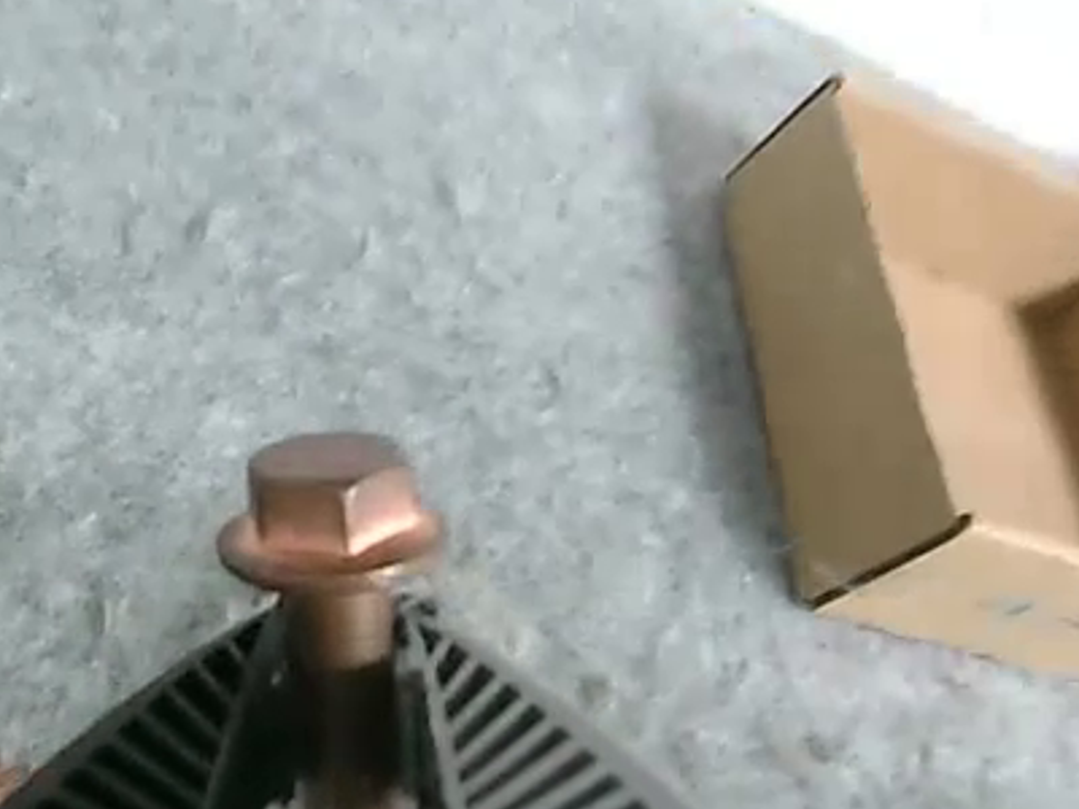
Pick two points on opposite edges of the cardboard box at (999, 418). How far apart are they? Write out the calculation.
True size ≈ 16.2 cm
Opposite edges: (941, 118), (1048, 668)
Apparent size = √((1048 - 941)² + (668 - 118)²) = 560 px
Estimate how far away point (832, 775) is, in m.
0.284
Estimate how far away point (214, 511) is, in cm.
24.3
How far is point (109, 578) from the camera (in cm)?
22.6
